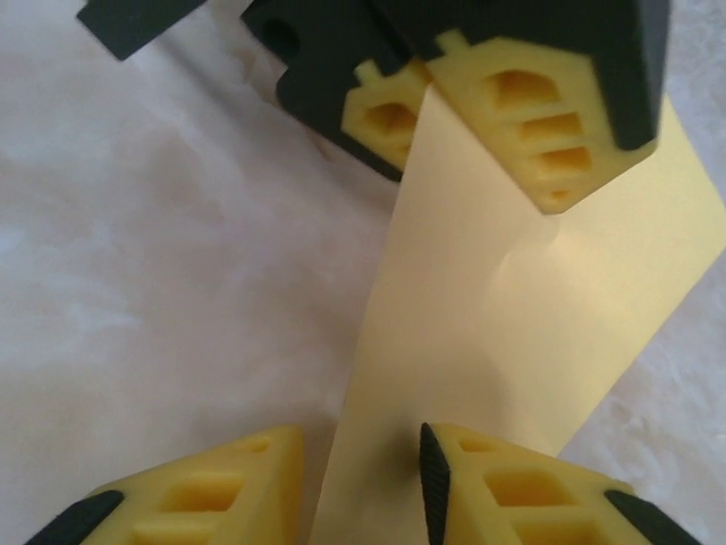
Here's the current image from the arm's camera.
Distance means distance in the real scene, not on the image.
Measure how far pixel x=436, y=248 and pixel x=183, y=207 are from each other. 0.071 metres
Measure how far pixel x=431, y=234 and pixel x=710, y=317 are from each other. 0.181 metres
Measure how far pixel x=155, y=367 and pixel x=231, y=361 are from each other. 0.017 metres
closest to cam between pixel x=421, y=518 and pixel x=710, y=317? pixel x=421, y=518
